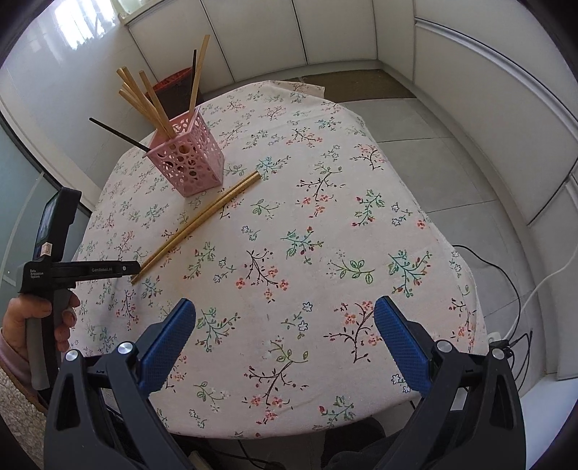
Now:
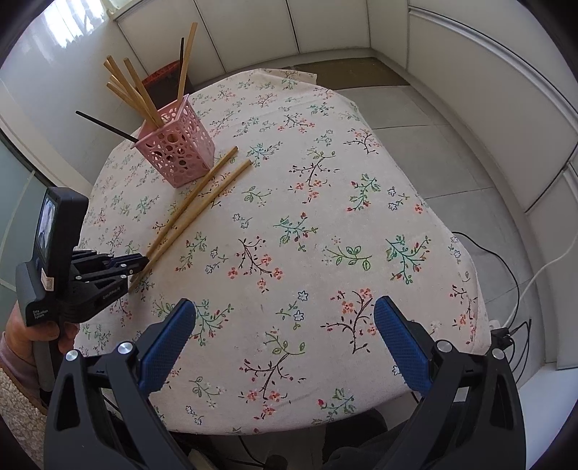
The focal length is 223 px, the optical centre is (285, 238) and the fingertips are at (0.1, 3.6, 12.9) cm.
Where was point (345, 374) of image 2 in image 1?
[346, 382]
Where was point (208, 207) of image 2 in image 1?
[217, 218]
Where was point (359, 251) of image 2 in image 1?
[362, 265]
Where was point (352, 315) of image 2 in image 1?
[354, 326]
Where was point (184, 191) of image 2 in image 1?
[193, 201]
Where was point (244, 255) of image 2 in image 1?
[251, 266]
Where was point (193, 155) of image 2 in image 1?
[204, 167]
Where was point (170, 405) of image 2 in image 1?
[173, 408]
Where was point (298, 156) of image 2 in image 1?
[306, 170]
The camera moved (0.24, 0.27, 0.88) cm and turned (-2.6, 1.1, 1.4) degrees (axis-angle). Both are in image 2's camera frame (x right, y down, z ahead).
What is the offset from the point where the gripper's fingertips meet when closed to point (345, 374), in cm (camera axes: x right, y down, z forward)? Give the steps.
Same point in image 1: (346, 382)
Lens distortion: too large to triangulate
Estimated depth ≈ 15.5 cm
Right of the camera ≈ 5.0 cm
Down from the camera ≈ 11.3 cm
Offset = (right, down, depth) − fingertips = (5.0, 11.3, 15.5) − (0.1, 3.6, 12.9) = (4.9, 7.7, 2.6) cm
Between the fingers? no
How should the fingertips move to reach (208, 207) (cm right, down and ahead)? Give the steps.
Same point in image 1: (217, 218)
Lens distortion: small
Corrected for the turn = (217, 218) rotated by (2.6, -1.1, -1.4) degrees = (211, 209)
Parallax in x = 211 − 208 = 3 px, too small to triangulate
Estimated depth ≈ 26.4 cm
Right of the camera ≈ -9.5 cm
Down from the camera ≈ -3.8 cm
Offset = (right, down, depth) − fingertips = (-9.5, -3.8, 26.4) − (0.1, 3.6, 12.9) = (-9.6, -7.4, 13.5) cm
Between the fingers? no
